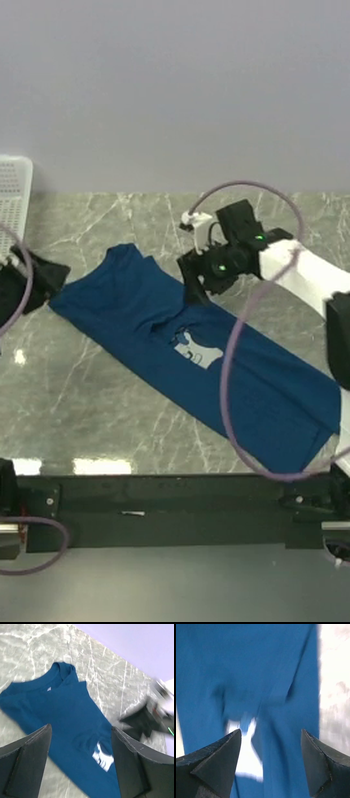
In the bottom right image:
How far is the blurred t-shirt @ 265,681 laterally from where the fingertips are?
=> left: 1.0 cm
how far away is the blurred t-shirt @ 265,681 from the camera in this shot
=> 20.5 cm
